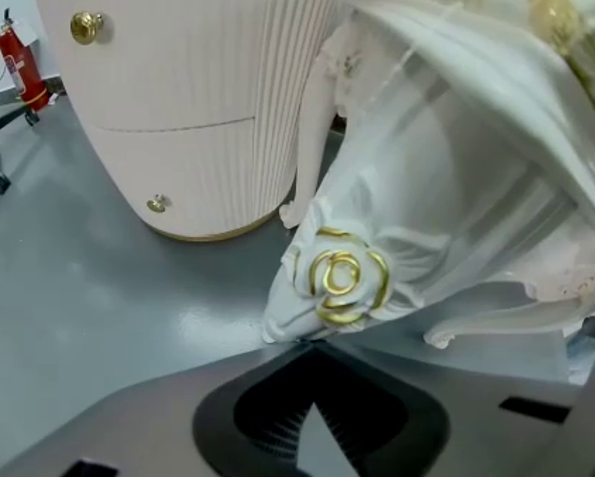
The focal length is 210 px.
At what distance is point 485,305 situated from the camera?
0.441 meters

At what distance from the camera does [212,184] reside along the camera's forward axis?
269 millimetres

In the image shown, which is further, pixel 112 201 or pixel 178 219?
pixel 112 201

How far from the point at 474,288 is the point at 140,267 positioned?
0.778 meters

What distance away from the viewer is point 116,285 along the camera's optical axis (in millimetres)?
321

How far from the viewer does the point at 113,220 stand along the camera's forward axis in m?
0.372

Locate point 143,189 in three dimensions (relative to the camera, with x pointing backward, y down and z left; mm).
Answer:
(-256, -67, 214)

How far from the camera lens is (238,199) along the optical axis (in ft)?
1.045

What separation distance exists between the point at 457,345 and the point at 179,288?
59.4 cm

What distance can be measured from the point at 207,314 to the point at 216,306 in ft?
0.061

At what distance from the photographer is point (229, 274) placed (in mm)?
375

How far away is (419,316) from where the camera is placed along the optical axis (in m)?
0.403

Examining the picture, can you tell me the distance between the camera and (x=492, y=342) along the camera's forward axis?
39.8 cm

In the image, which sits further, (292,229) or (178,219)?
(292,229)

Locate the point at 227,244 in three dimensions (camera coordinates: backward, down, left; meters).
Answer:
(-0.400, 0.012, 0.135)

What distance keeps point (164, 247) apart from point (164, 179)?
181 millimetres

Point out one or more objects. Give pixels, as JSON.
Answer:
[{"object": "red fire extinguisher", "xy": [23, 65]}]
